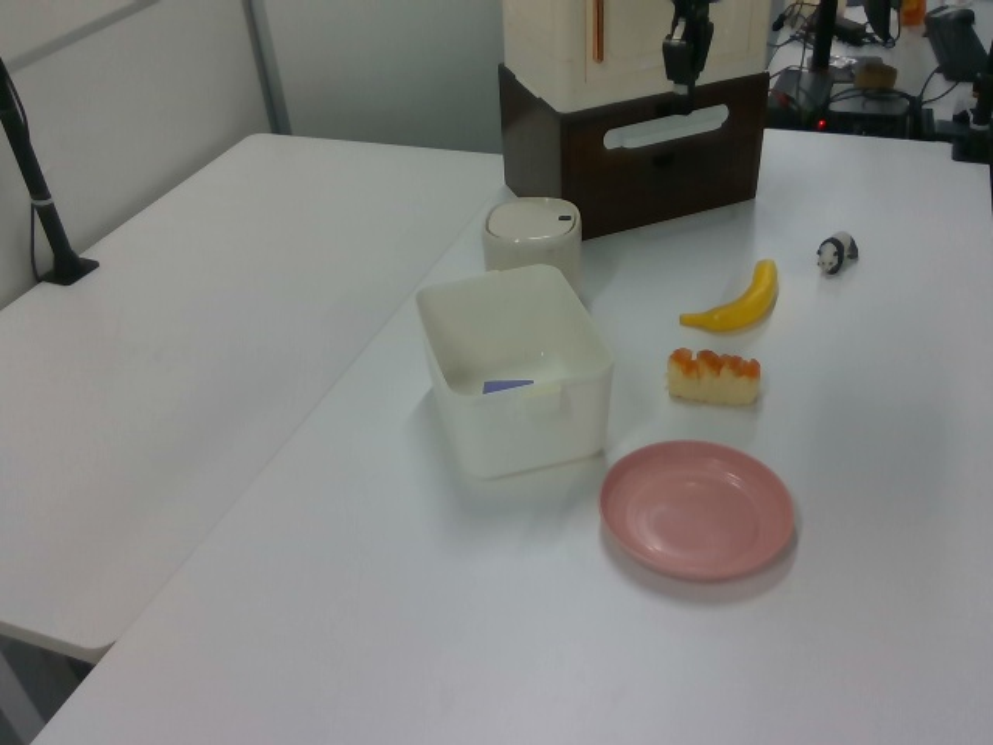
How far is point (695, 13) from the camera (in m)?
1.049
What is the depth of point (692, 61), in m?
1.078
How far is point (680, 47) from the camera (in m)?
1.034
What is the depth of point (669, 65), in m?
1.062
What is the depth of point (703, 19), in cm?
108.2
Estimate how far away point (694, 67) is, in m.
1.090
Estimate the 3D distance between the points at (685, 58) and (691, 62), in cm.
3.7
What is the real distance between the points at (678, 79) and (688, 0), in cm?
8.7
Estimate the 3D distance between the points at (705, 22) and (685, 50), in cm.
6.9
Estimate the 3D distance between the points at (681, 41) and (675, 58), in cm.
2.0
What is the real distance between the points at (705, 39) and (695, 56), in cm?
3.0
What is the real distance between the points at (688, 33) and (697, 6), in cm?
3.0
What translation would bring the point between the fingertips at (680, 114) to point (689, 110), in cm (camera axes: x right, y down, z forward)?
0.9, -0.1, -1.0
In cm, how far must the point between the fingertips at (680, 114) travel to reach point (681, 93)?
2.9
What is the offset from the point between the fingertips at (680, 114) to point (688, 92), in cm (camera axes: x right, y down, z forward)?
0.5, -1.9, -2.2
